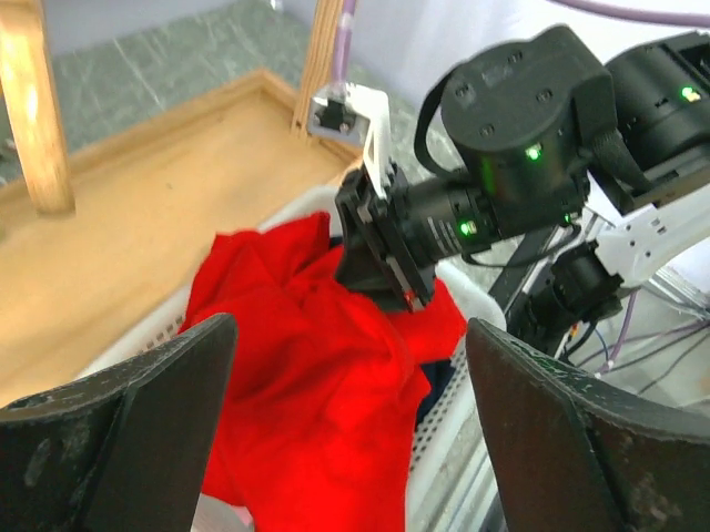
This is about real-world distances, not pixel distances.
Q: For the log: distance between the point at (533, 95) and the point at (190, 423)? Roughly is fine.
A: Roughly 19 cm in a straight line.
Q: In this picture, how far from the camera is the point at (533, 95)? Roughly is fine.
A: Depth: 19 cm.
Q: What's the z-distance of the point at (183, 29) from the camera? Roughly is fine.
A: It's about 75 cm away.
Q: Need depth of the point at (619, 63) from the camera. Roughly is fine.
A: Depth: 25 cm.
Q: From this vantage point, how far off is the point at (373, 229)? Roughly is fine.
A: Maybe 29 cm.
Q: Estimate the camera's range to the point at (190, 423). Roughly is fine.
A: Somewhere near 11 cm.
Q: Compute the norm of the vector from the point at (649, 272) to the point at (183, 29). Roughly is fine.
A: They're about 80 cm apart.
